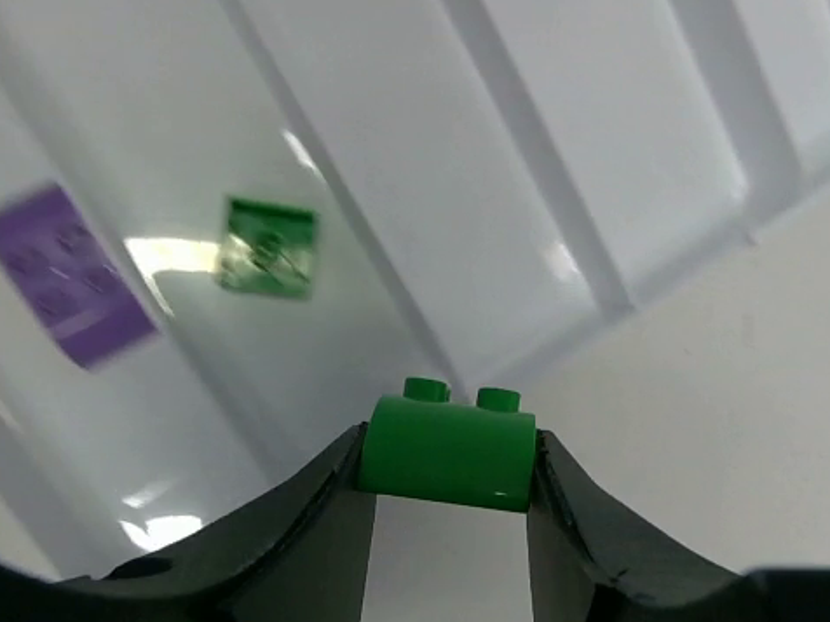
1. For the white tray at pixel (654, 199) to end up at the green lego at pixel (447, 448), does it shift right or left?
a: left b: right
a
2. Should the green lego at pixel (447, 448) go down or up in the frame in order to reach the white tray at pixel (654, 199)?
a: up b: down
a
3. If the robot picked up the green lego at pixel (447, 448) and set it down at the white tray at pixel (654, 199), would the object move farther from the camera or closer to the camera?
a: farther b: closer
a
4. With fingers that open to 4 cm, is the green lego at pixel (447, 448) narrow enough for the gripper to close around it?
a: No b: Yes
b
